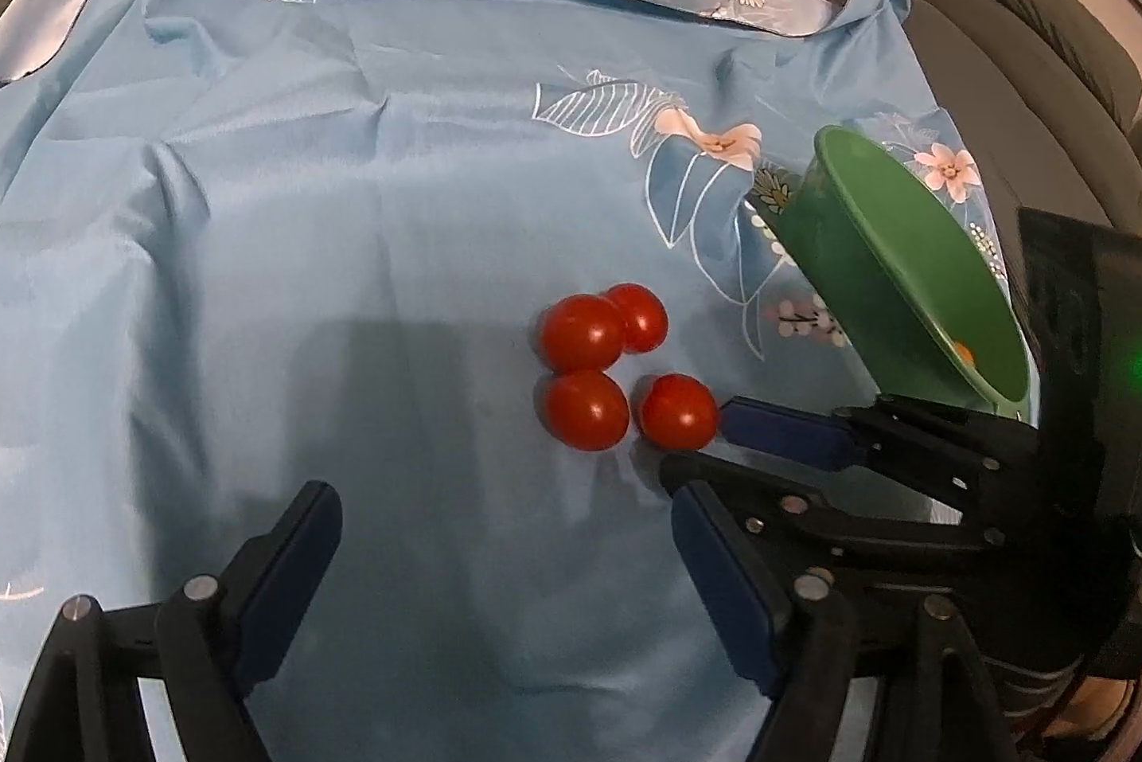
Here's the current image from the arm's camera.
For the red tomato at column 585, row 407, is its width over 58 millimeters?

No.

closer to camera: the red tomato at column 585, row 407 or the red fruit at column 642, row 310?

red tomato

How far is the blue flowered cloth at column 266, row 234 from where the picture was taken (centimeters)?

18.6

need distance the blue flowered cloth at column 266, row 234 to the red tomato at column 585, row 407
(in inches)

5.9

